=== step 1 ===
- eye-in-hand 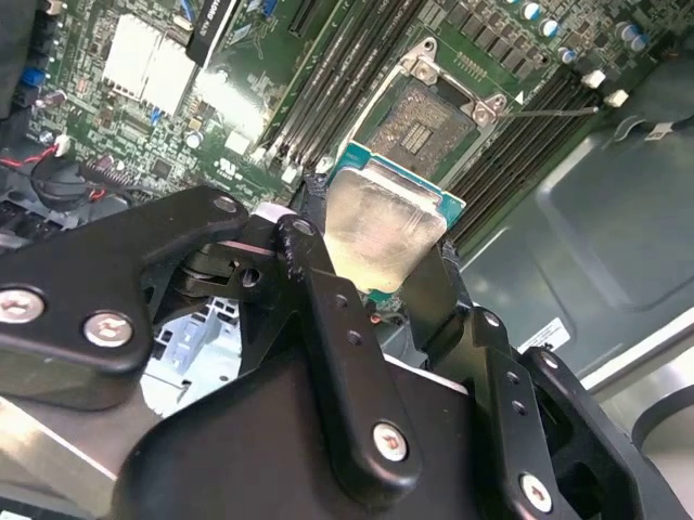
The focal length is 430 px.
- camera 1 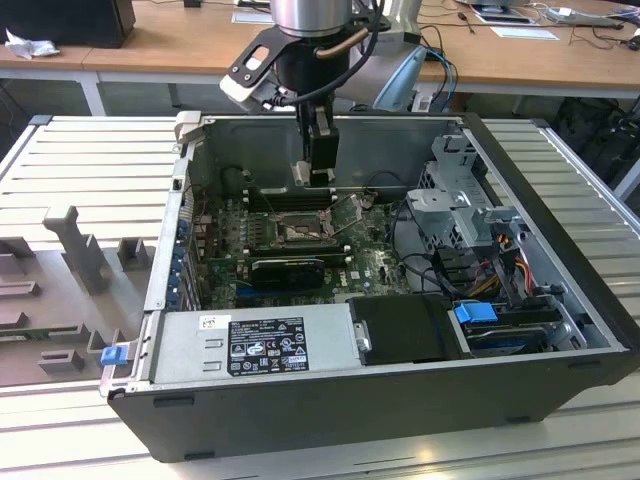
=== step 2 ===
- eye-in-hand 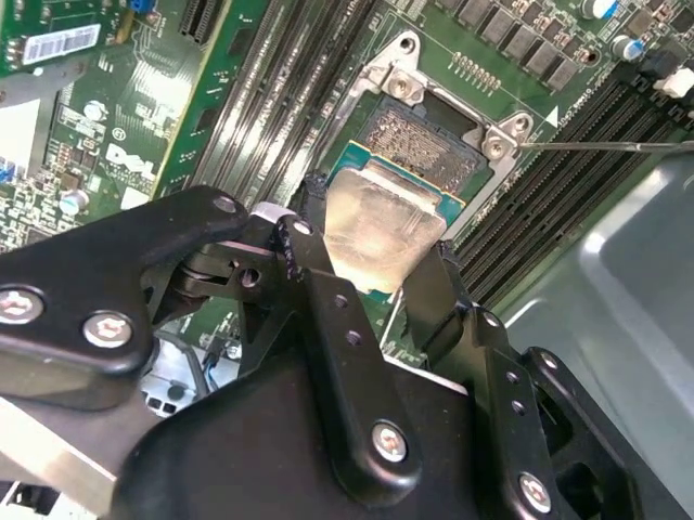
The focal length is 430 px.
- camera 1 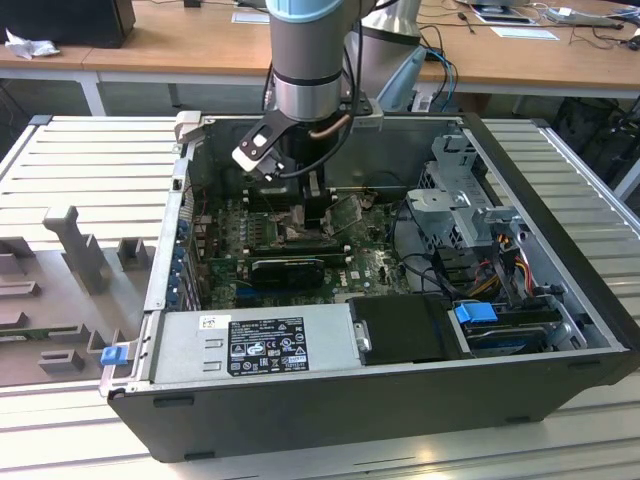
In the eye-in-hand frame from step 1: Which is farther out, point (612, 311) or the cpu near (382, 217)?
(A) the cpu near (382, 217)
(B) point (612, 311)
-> (B)
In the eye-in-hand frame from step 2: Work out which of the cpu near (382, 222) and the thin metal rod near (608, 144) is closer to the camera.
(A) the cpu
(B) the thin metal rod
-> (A)
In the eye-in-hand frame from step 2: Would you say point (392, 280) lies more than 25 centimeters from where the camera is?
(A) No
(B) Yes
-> (A)
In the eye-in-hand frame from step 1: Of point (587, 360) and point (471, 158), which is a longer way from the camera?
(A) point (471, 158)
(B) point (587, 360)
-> (A)
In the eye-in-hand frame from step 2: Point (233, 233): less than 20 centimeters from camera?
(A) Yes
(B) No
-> (A)
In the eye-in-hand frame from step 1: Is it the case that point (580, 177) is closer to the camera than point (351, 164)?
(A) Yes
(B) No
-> (B)
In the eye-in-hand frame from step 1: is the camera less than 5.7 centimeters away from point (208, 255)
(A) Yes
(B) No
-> (B)
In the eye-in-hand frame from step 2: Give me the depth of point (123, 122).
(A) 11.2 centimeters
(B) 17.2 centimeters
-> (B)
